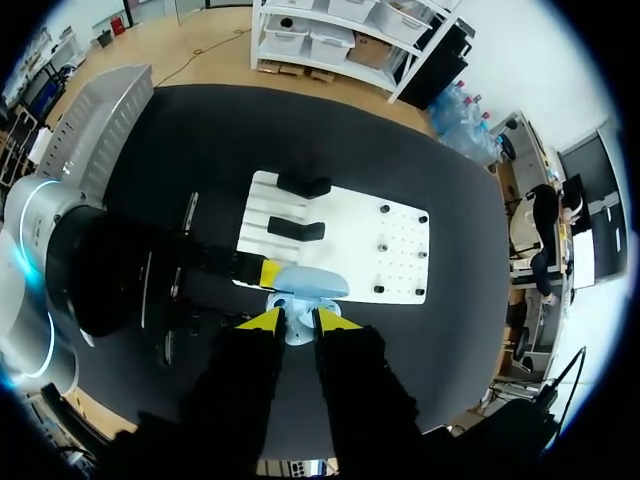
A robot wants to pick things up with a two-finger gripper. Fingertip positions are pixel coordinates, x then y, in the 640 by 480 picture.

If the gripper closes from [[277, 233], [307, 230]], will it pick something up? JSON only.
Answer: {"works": false, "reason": "too_narrow"}

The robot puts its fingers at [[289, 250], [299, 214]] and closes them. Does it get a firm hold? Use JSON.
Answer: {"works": true}

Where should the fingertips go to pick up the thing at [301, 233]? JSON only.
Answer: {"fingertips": [[290, 248], [295, 216]]}

